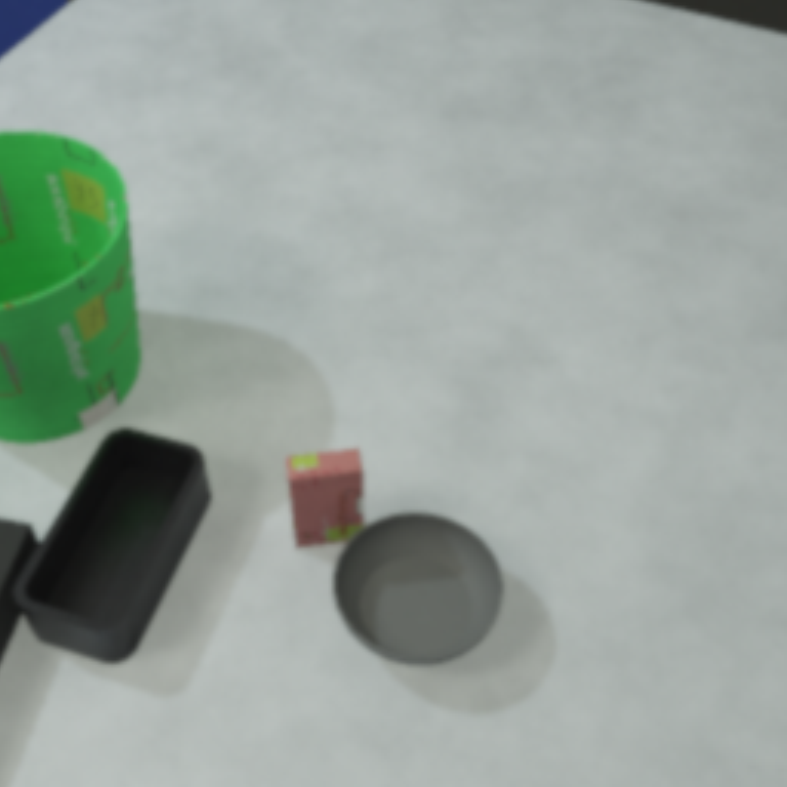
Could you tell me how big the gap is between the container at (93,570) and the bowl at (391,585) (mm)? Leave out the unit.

91

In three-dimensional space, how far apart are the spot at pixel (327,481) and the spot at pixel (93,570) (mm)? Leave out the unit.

147

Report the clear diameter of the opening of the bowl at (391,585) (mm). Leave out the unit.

87

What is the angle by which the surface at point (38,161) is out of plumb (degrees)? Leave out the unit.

6

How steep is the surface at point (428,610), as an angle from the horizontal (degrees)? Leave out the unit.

0

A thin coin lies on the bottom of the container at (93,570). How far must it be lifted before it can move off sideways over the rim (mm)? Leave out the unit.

32

